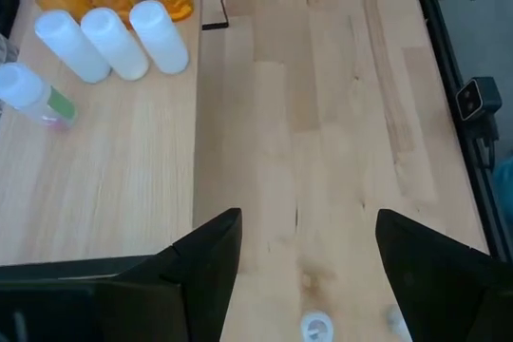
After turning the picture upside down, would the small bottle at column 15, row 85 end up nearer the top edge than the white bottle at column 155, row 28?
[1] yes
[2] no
1

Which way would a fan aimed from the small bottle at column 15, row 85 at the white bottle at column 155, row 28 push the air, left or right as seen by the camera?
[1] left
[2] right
2

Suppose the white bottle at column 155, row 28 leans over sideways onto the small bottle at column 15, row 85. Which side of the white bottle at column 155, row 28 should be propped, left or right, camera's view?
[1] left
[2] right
1

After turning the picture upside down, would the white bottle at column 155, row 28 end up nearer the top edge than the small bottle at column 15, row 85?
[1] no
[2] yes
1

